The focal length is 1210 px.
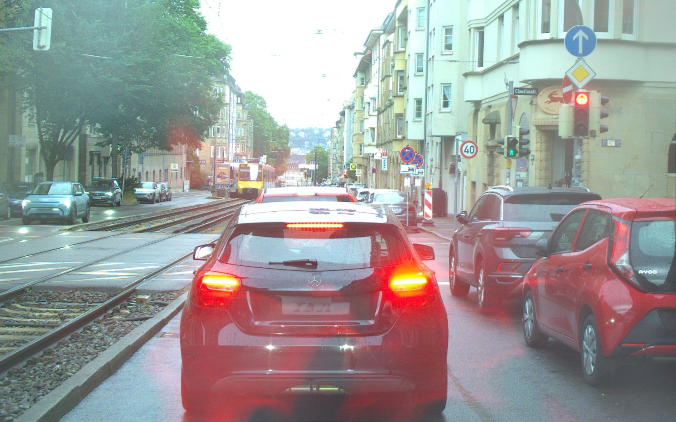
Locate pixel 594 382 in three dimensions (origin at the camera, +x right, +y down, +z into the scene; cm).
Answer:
(200, 135, 933)

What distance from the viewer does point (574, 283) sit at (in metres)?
10.1

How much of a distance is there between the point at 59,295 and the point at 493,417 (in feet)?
32.6

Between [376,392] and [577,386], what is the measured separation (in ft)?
8.38

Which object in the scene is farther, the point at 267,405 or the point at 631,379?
the point at 631,379

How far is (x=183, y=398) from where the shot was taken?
25.0ft

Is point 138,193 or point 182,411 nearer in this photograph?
point 182,411

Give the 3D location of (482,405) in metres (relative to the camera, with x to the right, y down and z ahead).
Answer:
(1.03, 1.38, 8.44)

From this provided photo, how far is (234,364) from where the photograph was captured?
7.58 m

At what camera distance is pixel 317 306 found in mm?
7566

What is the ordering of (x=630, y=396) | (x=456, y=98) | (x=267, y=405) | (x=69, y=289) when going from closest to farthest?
(x=267, y=405), (x=630, y=396), (x=69, y=289), (x=456, y=98)

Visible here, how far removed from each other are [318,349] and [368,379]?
0.36 meters

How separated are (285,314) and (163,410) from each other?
1197mm

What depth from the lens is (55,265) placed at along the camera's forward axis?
69.7 feet

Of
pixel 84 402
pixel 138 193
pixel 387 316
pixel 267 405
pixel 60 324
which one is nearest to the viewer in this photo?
pixel 387 316

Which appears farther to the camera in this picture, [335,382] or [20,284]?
[20,284]

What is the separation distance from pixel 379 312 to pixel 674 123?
28.4 metres

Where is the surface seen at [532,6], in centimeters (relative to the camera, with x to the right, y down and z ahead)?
(645, -653, 3961)

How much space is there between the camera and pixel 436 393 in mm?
7543

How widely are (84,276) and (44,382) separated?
9862mm

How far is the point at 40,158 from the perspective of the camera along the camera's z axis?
7036cm

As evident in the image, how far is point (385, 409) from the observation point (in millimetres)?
7811

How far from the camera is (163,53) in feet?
196
